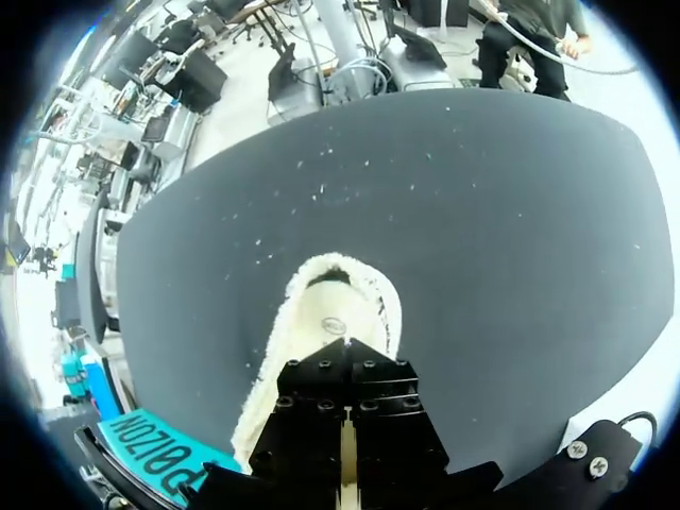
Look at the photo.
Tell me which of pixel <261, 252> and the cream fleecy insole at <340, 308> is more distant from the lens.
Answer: Pixel <261, 252>.
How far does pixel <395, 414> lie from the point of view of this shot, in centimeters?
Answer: About 6.2 centimeters from the camera.
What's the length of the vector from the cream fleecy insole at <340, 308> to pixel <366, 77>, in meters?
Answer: 1.012 meters
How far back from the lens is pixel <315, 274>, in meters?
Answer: Roughly 0.128 meters.
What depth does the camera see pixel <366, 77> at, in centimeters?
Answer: Looks like 71.8 centimeters.
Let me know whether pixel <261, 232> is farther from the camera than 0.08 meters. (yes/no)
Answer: yes
